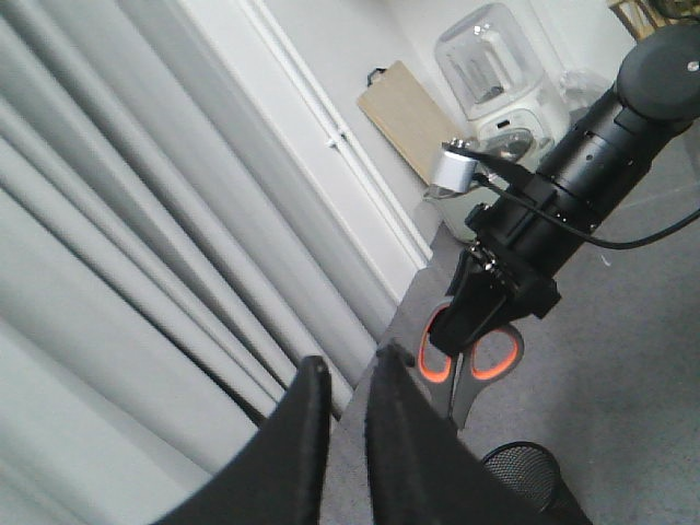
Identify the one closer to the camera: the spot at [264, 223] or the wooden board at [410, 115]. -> spot at [264, 223]
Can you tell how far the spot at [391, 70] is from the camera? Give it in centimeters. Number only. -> 131.8
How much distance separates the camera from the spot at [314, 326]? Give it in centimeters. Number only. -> 97.0
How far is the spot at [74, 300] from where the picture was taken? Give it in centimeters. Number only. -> 65.9
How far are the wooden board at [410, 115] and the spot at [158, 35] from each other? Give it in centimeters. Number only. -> 63.6
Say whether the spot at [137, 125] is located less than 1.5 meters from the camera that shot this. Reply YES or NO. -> YES
